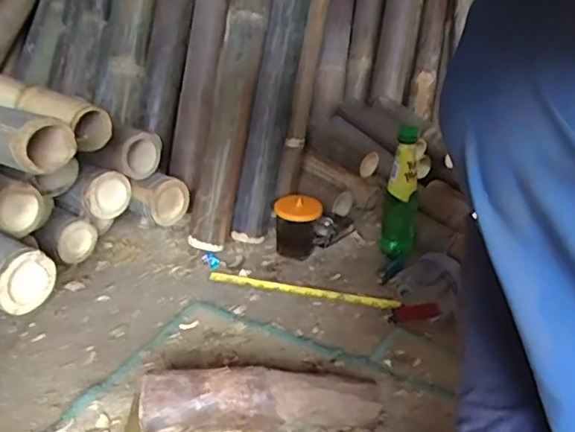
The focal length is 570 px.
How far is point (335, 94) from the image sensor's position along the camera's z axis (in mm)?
1321

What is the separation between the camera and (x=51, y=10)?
1.38 meters

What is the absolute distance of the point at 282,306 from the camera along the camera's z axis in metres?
0.82

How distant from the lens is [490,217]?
0.803 ft

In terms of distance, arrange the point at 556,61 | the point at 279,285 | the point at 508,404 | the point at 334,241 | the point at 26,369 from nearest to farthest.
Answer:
the point at 556,61 → the point at 508,404 → the point at 26,369 → the point at 279,285 → the point at 334,241

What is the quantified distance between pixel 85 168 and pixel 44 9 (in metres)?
0.90

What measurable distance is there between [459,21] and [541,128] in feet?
3.63

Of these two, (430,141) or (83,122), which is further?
(430,141)

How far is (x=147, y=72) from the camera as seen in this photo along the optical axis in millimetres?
997

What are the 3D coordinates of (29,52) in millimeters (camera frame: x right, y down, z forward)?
(-656, -415, 1445)

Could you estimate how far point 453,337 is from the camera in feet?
2.52

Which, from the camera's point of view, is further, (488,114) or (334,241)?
(334,241)

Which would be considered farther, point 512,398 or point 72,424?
point 72,424

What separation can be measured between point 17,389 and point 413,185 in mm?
615

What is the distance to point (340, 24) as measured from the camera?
1355 mm

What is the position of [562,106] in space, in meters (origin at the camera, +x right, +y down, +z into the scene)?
(0.100, -0.040, 0.207)

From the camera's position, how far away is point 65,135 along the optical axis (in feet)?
1.90

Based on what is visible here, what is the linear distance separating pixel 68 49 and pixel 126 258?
0.55m

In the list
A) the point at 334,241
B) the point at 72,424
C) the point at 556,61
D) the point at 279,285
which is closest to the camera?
the point at 556,61

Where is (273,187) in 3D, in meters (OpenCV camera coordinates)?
(-0.024, -0.049, 0.971)

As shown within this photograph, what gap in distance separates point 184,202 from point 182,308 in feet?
0.56

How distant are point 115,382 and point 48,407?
0.08m

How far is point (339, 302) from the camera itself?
2.764 ft
